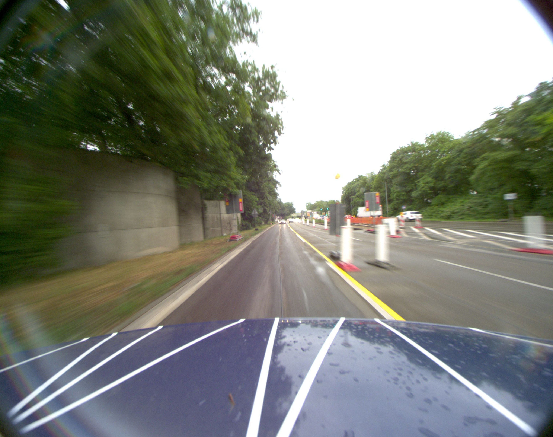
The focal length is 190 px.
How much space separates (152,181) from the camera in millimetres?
8655

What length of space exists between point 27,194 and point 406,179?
54.5m

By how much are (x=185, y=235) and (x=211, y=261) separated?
257 inches

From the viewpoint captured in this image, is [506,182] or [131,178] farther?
[506,182]

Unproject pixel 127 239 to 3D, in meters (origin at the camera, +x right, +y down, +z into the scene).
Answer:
(-5.98, 0.75, 7.72)

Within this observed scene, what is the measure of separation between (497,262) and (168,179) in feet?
44.4

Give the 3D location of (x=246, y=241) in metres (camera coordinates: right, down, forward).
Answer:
(-2.22, 1.47, 13.67)

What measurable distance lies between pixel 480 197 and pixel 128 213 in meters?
39.1

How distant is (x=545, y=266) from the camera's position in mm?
5693

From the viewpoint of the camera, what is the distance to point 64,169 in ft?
22.0

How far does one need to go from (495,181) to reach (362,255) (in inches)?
1363

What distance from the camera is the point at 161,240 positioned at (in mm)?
8923

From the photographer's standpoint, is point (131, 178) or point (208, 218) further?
point (208, 218)

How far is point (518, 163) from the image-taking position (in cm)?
2008

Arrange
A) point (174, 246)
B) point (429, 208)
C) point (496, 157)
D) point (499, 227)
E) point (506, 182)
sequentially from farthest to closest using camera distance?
point (429, 208), point (506, 182), point (496, 157), point (499, 227), point (174, 246)

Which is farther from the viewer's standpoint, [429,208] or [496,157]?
[429,208]

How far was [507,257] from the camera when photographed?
22.6 ft

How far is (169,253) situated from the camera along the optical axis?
9358mm

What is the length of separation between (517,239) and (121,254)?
18.7m

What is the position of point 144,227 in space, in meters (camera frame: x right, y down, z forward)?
(-5.63, 0.31, 8.21)

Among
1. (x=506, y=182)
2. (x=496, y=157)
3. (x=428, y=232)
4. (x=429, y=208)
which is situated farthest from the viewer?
(x=429, y=208)

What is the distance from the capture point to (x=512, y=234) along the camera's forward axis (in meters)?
11.8

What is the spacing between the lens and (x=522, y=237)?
10.6 meters
